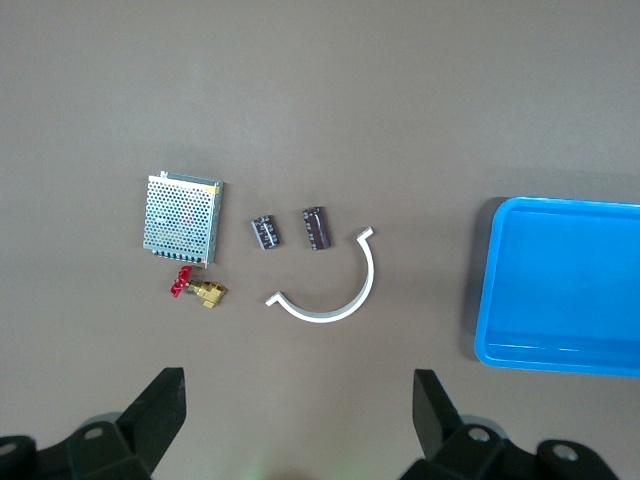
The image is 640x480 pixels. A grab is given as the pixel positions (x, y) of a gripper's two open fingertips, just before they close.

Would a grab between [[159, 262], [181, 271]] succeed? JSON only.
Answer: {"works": false, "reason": "finger_hits_object"}

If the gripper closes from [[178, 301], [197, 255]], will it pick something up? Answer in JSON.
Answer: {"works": false, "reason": "blocked"}

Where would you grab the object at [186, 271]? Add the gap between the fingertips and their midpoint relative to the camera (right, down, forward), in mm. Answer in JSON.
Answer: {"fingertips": [[175, 273], [197, 282]], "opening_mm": 37, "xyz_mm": [-216, 54, 611]}

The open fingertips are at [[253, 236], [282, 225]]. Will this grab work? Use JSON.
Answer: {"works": true}

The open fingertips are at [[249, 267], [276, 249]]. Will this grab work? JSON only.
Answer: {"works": false, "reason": "slips"}

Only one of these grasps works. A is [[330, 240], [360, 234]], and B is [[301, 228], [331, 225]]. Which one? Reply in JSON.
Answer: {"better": "B", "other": "finger_hits_object"}

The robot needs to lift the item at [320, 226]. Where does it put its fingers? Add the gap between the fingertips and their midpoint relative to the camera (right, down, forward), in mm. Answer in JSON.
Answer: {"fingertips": [[302, 231], [332, 223]], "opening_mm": 48, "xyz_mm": [-9, -25, 592]}

